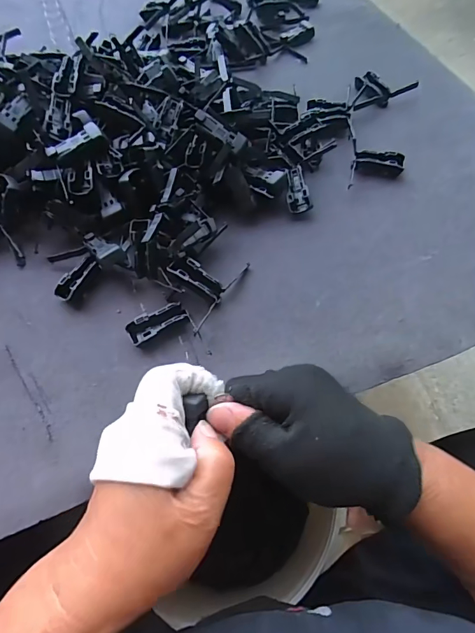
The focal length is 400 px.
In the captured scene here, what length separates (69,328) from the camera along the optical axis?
32.6 centimetres

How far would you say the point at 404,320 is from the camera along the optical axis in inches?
12.62

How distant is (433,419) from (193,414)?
0.72 metres

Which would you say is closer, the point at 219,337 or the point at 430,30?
the point at 219,337

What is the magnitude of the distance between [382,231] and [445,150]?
13.1 cm

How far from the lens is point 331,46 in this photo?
498mm

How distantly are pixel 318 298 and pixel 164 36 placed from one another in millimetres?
410

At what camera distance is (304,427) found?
21.4 cm

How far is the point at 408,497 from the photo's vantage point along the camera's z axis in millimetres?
208

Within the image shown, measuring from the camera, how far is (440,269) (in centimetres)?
34.2

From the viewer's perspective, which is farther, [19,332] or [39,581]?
[19,332]

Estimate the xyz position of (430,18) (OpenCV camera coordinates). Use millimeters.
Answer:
(642, -994, 1331)

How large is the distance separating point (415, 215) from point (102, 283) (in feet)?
0.95

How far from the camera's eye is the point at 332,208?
0.37 m

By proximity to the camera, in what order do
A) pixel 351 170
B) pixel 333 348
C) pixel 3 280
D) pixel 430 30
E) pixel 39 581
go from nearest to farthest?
pixel 39 581 → pixel 333 348 → pixel 3 280 → pixel 351 170 → pixel 430 30

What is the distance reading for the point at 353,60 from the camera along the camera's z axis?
1.553 feet

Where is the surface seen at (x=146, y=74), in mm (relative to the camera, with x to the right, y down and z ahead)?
(-91, -241, 398)

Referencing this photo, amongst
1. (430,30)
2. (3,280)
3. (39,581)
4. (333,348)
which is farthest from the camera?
(430,30)

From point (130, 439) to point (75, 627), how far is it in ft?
0.26

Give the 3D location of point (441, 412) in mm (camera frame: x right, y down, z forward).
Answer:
(409, 192, 801)

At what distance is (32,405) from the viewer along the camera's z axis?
11.60 inches

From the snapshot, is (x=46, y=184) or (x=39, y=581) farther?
(x=46, y=184)

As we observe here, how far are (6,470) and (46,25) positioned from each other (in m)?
0.57
